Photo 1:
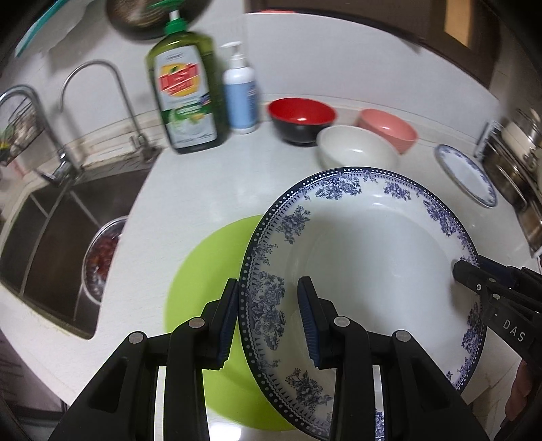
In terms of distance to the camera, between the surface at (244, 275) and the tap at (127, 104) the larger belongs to the tap at (127, 104).
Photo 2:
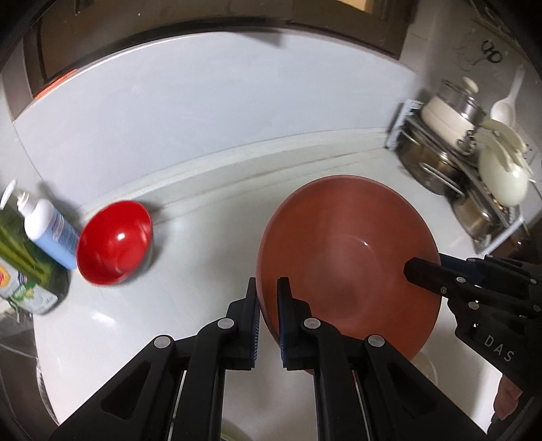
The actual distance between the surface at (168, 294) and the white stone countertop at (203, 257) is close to 7 cm.
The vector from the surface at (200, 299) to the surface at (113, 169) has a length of 20 cm.
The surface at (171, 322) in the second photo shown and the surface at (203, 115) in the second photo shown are 25 cm apart.
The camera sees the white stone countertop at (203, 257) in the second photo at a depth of 26 cm.
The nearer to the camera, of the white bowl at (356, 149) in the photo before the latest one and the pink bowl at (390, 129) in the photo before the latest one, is the white bowl.
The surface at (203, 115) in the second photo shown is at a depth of 22 cm.
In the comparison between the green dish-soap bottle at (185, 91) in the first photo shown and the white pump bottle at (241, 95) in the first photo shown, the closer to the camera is the green dish-soap bottle.
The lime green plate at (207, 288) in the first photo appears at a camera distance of 18 cm.
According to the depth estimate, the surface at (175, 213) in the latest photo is 29 cm from the camera.
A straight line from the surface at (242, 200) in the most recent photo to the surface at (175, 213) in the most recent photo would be 10 cm long.
